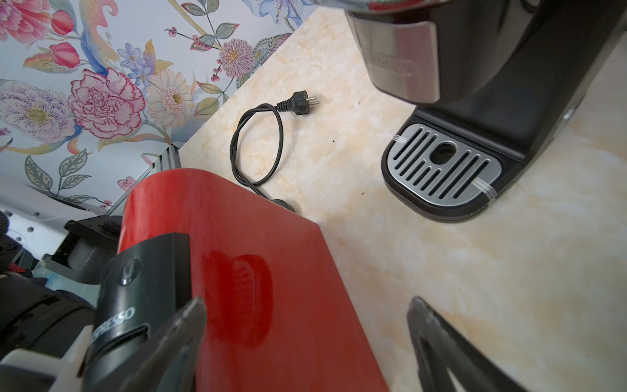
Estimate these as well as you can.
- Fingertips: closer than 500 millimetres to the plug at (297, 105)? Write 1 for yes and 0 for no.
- 1
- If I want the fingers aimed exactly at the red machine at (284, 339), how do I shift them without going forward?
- Left: 15 millimetres, down: 54 millimetres.
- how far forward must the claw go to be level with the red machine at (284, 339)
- 22 millimetres.
